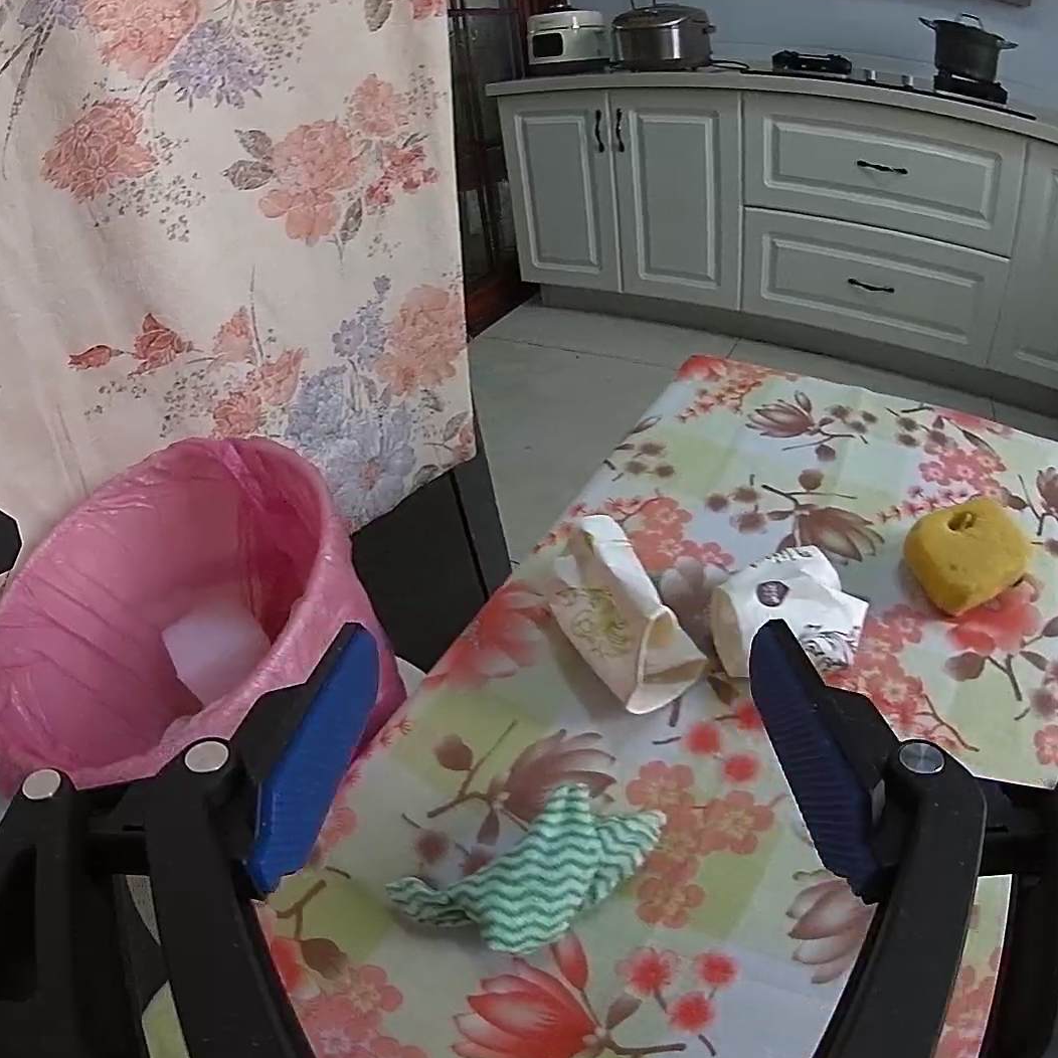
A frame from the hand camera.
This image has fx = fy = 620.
Query: To tow the pink liner @ [159, 607] over to the yellow sponge @ [968, 557], which way should the robot drag it, right or left?
Result: right
Query: Which way would a fan aimed from the pink liner @ [159, 607] at the crumpled cream paper cup @ [622, 628] push the air, left or right as seen by the camera?
Result: right
